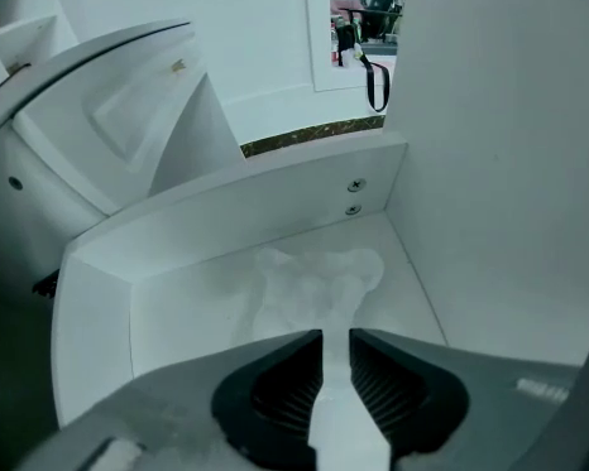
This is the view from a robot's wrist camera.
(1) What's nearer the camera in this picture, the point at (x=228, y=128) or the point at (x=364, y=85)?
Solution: point at (x=228, y=128)
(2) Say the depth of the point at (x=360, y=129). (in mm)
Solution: 1058
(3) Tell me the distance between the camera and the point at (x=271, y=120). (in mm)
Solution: 967
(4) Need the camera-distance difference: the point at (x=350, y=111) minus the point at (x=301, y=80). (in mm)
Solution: 168
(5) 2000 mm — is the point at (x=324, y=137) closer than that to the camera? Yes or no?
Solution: Yes.
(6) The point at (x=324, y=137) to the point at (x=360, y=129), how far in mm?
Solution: 242
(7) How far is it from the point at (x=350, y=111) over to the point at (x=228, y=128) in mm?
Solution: 714
